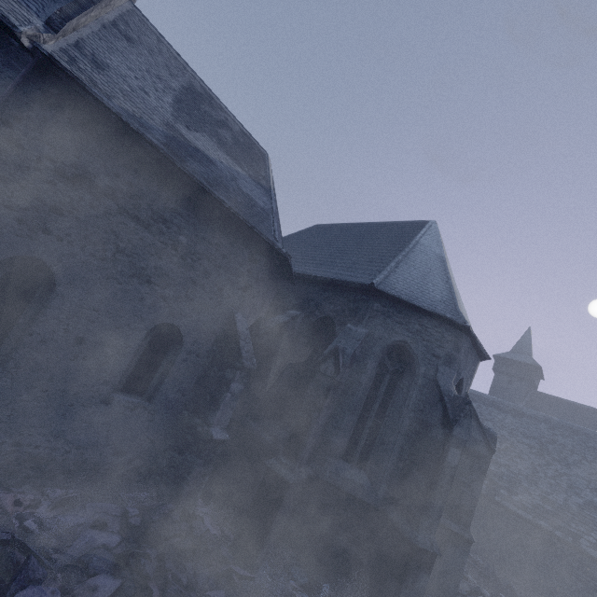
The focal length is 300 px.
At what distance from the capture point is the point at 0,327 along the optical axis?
5.49 metres

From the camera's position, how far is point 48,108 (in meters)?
5.34

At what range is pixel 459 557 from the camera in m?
8.49

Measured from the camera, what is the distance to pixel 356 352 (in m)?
8.09

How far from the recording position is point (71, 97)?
5.51 m

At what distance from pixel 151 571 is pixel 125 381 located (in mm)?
3767

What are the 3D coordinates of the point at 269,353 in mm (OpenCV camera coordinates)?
(-942, 1750, 9570)

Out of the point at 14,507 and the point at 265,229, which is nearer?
the point at 14,507

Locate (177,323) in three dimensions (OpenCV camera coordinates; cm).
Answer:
(-301, 62, 744)

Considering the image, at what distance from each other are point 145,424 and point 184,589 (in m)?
3.49

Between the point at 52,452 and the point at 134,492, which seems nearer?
the point at 52,452

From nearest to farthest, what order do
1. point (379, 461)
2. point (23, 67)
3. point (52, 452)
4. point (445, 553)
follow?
point (23, 67) → point (52, 452) → point (379, 461) → point (445, 553)

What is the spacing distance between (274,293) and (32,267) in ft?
23.6

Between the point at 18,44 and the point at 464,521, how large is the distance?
14741 mm

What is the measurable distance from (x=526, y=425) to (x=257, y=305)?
21.3 metres

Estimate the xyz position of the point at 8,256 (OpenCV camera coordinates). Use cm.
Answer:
(-512, -75, 528)

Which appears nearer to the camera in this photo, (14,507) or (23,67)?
(23,67)

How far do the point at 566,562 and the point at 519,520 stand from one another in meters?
1.94

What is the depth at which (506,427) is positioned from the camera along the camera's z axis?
2022 centimetres

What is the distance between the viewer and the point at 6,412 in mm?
5566

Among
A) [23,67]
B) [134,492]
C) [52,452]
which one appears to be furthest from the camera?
[134,492]

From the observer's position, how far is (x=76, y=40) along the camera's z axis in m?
5.84

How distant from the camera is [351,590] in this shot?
6.65m
